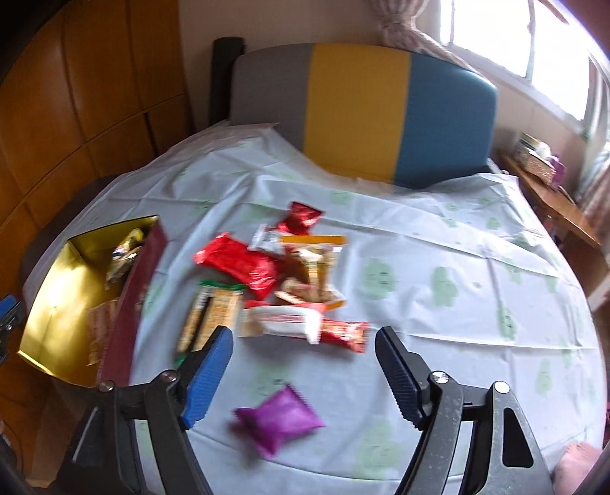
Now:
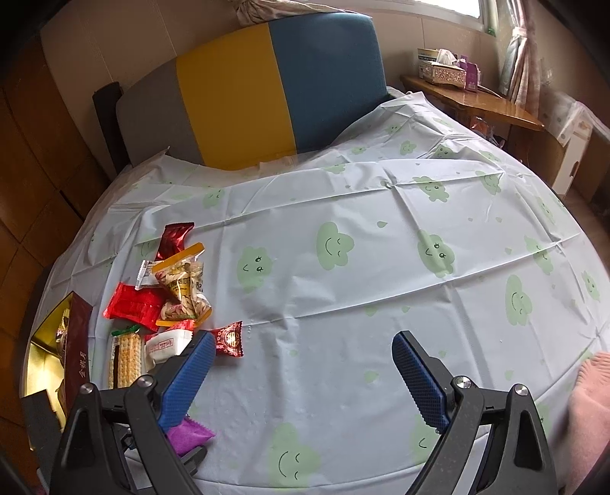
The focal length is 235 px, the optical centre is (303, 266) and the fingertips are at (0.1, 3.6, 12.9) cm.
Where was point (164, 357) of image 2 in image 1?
[285, 331]
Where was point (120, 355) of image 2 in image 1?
[212, 308]
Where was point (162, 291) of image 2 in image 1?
[283, 263]
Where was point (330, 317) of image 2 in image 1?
[433, 343]
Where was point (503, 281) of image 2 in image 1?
[539, 360]
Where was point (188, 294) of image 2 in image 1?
[318, 278]
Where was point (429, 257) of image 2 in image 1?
[501, 323]
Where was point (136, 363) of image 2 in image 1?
[232, 324]
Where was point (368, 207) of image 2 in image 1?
[469, 267]
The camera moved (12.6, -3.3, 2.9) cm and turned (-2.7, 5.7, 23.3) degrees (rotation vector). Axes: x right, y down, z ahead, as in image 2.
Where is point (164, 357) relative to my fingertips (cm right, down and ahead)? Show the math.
Same point in image 1: (285, 331)
Lens distortion: too large to triangulate
Depth ~ 19.4 cm
Right of the camera ~ -14.0 cm
Down from the camera ~ 9.2 cm
Offset = (right, down, depth) - fingertips = (-14.0, 9.2, 19.4) - (0.1, 3.6, 12.9) = (-14.1, 5.6, 6.5) cm
Between the fingers? no
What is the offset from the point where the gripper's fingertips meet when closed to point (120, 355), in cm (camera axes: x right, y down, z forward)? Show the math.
Same point in image 1: (212, 308)
Lens distortion: too large to triangulate
Depth ~ 21.0 cm
Right of the camera ~ -22.7 cm
Down from the camera ~ 11.0 cm
Offset = (right, down, depth) - fingertips = (-22.7, 11.0, 21.0) - (0.1, 3.6, 12.9) = (-22.8, 7.4, 8.1) cm
Between the fingers? no
